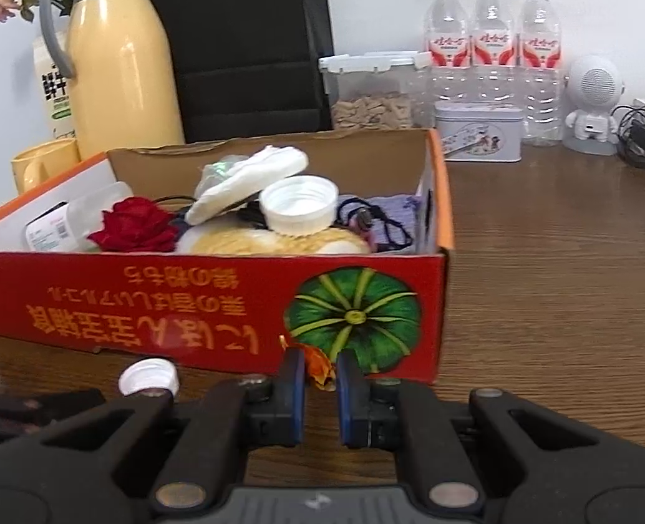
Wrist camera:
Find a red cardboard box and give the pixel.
[195, 298]

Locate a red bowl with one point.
I don't see a red bowl.

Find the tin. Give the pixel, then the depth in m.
[482, 132], 0.496 metres

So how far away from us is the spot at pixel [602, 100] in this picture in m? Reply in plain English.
The depth of the spot at pixel [602, 100] is 0.496 metres.

